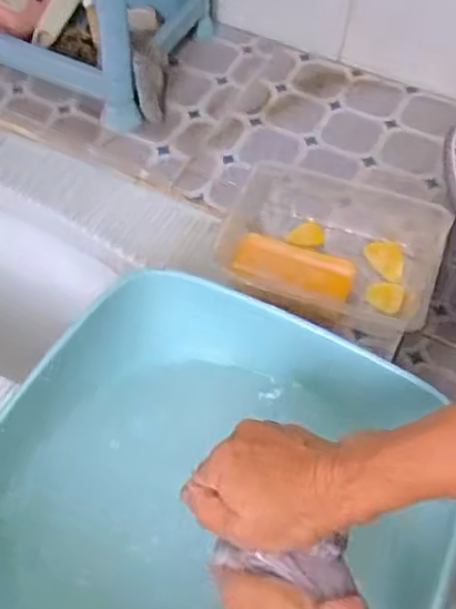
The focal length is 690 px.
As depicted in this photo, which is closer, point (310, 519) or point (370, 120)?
point (310, 519)

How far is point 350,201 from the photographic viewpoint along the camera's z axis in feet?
2.54

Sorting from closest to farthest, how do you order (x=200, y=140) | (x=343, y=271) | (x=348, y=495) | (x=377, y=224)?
(x=348, y=495)
(x=343, y=271)
(x=377, y=224)
(x=200, y=140)

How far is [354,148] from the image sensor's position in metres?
0.85

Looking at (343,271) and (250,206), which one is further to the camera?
(250,206)

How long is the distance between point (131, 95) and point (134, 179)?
4.24 inches

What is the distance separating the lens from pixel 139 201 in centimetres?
80.4

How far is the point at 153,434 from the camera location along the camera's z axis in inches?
22.61

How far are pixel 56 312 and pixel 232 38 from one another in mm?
471

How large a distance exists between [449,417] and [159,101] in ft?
1.94

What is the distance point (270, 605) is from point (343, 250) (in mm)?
419

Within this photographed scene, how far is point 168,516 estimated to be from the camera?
0.55 metres

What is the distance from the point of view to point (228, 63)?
37.19 inches

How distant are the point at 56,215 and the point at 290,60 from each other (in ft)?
1.31

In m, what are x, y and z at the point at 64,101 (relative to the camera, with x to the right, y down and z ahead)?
(-0.217, -0.270, 0.891)

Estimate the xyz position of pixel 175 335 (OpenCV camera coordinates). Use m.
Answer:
(-0.044, 0.026, 0.585)

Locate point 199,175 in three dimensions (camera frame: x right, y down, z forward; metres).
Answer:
(-0.034, -0.150, 0.794)

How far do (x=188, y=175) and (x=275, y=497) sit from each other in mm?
454

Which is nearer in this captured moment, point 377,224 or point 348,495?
point 348,495

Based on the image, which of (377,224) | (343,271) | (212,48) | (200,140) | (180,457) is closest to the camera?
(180,457)

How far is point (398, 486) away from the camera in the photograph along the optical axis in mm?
402

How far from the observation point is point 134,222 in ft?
2.60

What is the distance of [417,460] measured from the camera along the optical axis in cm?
39.5
